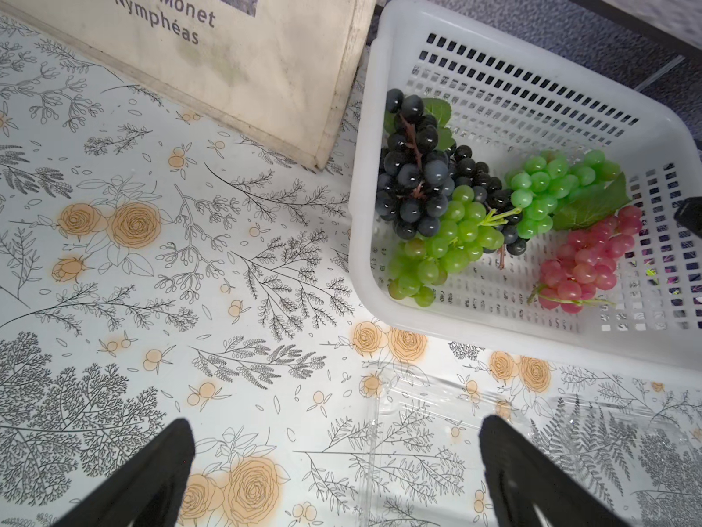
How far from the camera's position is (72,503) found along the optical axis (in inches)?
7.29

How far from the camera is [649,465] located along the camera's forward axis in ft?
1.102

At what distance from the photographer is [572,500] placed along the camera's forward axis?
66mm

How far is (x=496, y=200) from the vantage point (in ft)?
1.001

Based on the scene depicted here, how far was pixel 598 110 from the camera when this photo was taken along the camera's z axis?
32.3 cm

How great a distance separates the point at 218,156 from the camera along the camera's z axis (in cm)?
27.5

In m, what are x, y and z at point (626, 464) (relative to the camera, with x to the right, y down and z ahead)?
(0.284, 0.196, 0.327)

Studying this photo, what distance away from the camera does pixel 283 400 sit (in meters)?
0.240

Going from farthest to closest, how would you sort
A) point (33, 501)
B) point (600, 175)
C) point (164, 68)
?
point (600, 175) > point (164, 68) > point (33, 501)

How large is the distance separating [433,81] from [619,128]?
213 millimetres

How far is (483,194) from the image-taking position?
29.0 cm

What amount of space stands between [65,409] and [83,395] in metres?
0.013

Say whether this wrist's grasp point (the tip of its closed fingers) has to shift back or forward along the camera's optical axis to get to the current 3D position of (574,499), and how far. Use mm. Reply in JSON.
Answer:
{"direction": "back", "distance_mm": 30}

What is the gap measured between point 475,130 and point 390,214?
0.569 feet

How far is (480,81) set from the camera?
0.981ft

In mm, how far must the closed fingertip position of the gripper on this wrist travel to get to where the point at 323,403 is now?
167

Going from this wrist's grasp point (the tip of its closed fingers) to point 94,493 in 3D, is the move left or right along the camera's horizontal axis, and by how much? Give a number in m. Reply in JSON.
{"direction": "left", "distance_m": 0.051}

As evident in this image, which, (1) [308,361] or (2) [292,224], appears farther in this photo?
(2) [292,224]

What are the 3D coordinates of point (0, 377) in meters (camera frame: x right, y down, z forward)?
(-0.241, 0.073, 0.188)

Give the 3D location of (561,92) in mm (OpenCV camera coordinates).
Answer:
(210, -160, 310)

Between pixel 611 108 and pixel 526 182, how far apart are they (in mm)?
124

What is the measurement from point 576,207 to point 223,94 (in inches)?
14.76

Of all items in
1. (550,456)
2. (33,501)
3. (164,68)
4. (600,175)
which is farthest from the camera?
(600,175)

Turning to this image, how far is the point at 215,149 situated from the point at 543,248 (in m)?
0.375

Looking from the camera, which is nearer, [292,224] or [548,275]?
[292,224]

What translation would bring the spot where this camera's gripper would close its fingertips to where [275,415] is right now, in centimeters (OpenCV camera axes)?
(-5.6, 6.5, 14.1)
